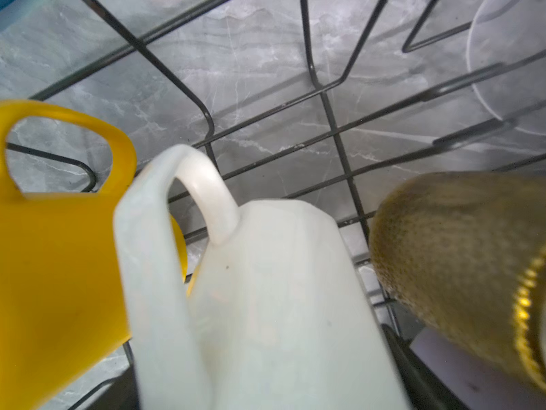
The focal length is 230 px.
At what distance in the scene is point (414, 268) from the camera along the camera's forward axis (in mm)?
88

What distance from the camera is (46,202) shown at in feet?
0.303

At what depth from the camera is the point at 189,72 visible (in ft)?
0.573

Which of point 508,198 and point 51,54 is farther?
point 51,54

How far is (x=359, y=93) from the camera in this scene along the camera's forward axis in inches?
6.04

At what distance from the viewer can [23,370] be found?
0.231 feet

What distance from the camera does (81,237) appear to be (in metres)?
0.093

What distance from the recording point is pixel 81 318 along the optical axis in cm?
8.5

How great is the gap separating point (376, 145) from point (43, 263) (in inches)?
6.82

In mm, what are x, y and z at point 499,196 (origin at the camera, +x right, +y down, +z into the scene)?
(69, -2, 67)

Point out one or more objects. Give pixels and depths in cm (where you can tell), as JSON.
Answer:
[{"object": "cream mug", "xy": [286, 301]}, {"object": "olive tumbler", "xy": [463, 255], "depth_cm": 6.7}, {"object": "yellow mug", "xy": [37, 266], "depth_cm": 7.6}]

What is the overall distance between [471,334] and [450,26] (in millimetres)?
169

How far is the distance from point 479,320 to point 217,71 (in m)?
0.191

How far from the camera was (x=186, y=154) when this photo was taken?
0.075 metres

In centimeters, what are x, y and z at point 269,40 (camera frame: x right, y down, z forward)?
(-0.3, -10.9, 16.3)

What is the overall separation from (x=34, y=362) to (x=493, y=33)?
0.265 m

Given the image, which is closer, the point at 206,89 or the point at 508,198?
the point at 508,198

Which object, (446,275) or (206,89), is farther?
(206,89)
